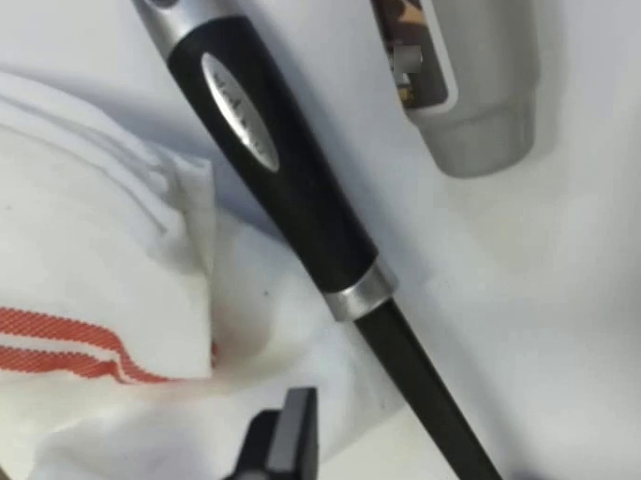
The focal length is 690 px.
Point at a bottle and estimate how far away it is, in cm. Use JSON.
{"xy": [480, 88], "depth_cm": 18.4}
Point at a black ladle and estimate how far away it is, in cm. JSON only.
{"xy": [279, 157], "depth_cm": 20.6}
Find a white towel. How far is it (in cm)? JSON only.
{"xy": [7, 224], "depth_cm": 23.0}
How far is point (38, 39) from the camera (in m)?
0.23
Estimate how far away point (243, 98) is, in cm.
20.2
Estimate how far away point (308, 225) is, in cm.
21.4
